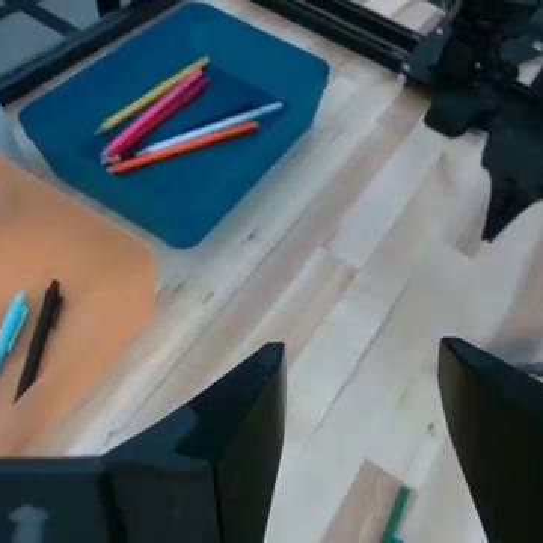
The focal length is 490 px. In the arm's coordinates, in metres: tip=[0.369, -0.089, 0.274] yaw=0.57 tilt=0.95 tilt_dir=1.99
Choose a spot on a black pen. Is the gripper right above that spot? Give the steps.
Black pen: pixel (55, 299)
Going straight down, the gripper lands at: (251, 524)
Offset right in the image ≈ -0.171 m
Offset up in the image ≈ 0.159 m
Image right, in the arm's axes = (cos(yaw), sin(yaw)) = (cos(0.57), sin(0.57)) = (0.842, 0.540)
Image up, in the arm's axes = (-sin(yaw), cos(yaw)) = (-0.540, 0.842)
Move = offset right × image right + offset up × image up = -0.171 × (0.842, 0.540) + 0.159 × (-0.540, 0.842) = (-0.230, 0.042) m
Target = tip + move = (0.369, -0.089) + (-0.230, 0.042) = (0.139, -0.047) m
Distance to move = √((-0.230)² + 0.042²) = 0.234 m
Lined up (within 0.02 m)? 0.234 ≥ 0.02, so no
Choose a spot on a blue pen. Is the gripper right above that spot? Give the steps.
Blue pen: pixel (17, 311)
Going straight down, the gripper lands at: (251, 524)
Offset right in the image ≈ -0.195 m
Offset up in the image ≈ 0.145 m
Image right, in the arm's axes = (cos(yaw), sin(yaw)) = (cos(0.57), sin(0.57)) = (0.842, 0.540)
Image up, in the arm's axes = (-sin(yaw), cos(yaw)) = (-0.540, 0.842)
Move = offset right × image right + offset up × image up = -0.195 × (0.842, 0.540) + 0.145 × (-0.540, 0.842) = (-0.242, 0.017) m
Target = tip + move = (0.369, -0.089) + (-0.242, 0.017) = (0.127, -0.072) m
Distance to move = √((-0.242)² + 0.017²) = 0.243 m
Lined up (within 0.02 m)? 0.243 ≥ 0.02, so no
